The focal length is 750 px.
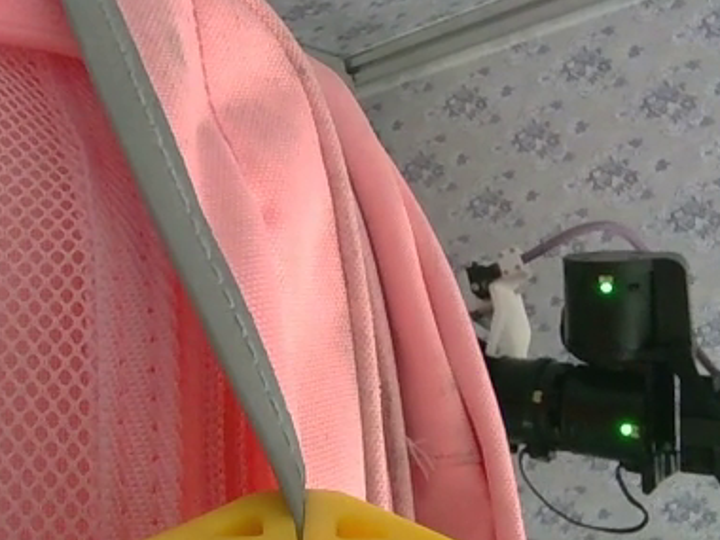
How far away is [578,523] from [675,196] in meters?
0.36

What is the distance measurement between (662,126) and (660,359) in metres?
0.39

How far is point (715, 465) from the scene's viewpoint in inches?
16.70

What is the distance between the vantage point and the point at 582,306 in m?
0.46

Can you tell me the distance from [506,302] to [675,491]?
0.40 metres

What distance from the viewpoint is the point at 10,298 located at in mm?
113

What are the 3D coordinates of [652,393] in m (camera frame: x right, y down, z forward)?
(0.167, 0.071, 0.446)

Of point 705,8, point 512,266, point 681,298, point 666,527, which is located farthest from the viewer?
point 666,527

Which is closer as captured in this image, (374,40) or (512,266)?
(512,266)

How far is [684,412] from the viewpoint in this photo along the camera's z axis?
43.2cm

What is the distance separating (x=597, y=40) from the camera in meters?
0.77

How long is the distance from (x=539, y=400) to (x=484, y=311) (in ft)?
0.27

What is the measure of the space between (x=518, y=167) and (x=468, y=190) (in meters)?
0.06

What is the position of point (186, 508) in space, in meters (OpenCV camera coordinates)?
(-0.028, 0.038, 0.117)

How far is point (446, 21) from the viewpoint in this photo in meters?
0.80

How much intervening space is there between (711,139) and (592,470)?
0.36 metres

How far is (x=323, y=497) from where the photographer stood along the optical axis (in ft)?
0.28

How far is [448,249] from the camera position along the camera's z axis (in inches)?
33.91

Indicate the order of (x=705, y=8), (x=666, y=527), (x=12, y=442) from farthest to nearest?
(x=666, y=527) → (x=705, y=8) → (x=12, y=442)

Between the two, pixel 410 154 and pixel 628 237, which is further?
pixel 410 154

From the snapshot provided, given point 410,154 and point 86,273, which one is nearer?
point 86,273

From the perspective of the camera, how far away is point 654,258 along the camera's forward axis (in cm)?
44.5

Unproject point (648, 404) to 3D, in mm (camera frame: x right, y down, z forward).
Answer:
(165, 77, 445)
